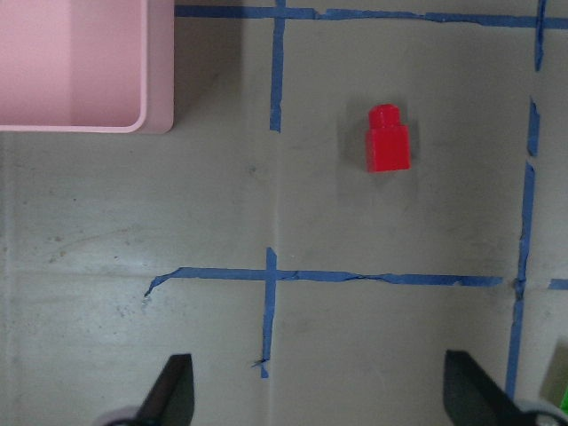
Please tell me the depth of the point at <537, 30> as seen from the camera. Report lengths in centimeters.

36.8 centimeters

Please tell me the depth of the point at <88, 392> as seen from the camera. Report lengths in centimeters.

40.2 centimeters

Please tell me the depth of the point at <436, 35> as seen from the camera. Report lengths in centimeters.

36.9 centimeters

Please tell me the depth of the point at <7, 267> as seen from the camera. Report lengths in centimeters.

39.0 centimeters

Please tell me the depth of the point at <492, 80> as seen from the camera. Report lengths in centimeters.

37.3 centimeters

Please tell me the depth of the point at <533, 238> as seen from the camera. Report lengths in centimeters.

38.7 centimeters

